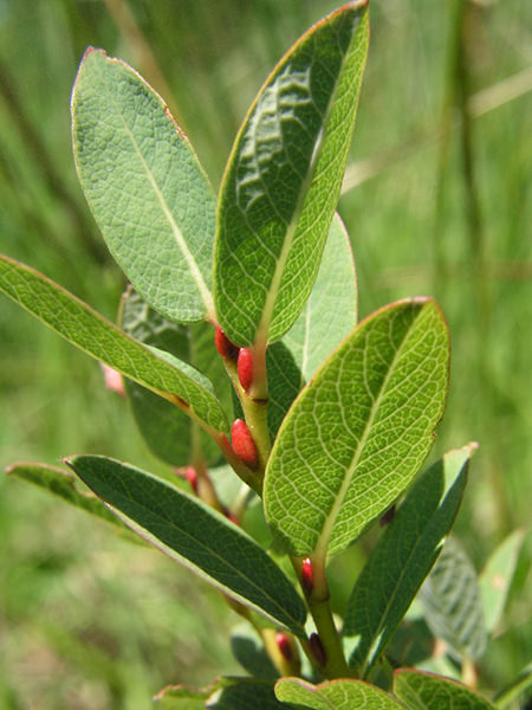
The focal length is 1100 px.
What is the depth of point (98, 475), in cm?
12.0
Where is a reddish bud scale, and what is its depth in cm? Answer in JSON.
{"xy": [244, 444], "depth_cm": 12.2}
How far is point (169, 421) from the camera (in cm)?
14.6
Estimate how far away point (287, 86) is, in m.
0.109
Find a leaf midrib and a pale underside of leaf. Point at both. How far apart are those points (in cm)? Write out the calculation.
Leaf midrib: pixel (166, 211), depth ~ 12.5 cm
Pale underside of leaf: pixel (143, 187), depth ~ 12.5 cm
Offset across the image ~ 0.4 cm
Depth offset = 12.5 - 12.5 = 0.0 cm
Straight-line distance = sqrt(offset across the image**2 + depth offset**2) = sqrt(0.4**2 + 0.0**2) = 0.4 cm
